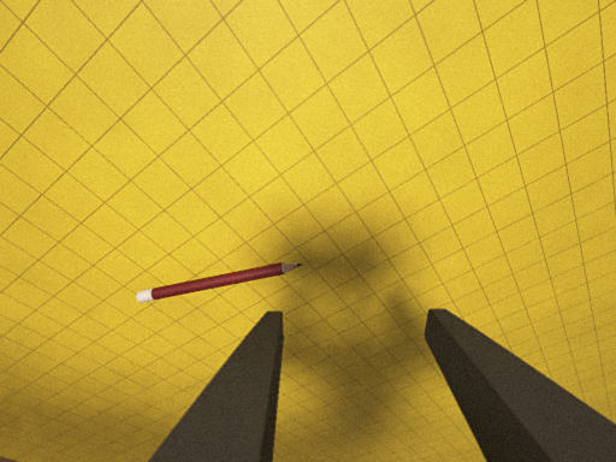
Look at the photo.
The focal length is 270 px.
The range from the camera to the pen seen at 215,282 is 15.5 cm.
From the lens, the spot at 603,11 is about 10.3 cm away.
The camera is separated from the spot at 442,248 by 15.8 cm.
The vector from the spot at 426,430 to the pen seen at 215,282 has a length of 27.8 cm.
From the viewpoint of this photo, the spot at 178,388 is 21.9 cm away.
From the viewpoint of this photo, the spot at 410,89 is 11.3 cm away.
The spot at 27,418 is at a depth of 23.2 cm.
